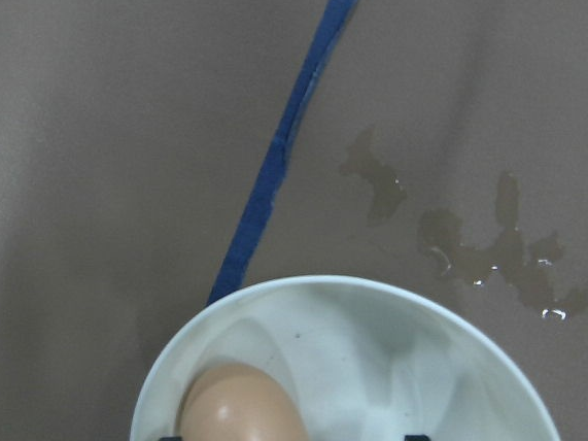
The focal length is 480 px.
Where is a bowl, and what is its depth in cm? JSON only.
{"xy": [391, 359], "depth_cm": 17.2}
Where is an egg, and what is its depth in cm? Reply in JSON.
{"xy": [240, 409], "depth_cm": 15.8}
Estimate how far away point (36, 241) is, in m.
0.200
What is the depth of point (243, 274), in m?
0.182
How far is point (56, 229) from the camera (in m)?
0.198
